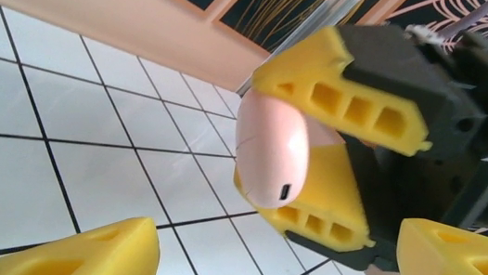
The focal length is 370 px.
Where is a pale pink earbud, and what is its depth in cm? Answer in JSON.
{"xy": [271, 132], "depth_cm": 12.8}
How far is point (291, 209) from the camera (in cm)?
16.7
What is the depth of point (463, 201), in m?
0.135
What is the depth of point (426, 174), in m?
0.157
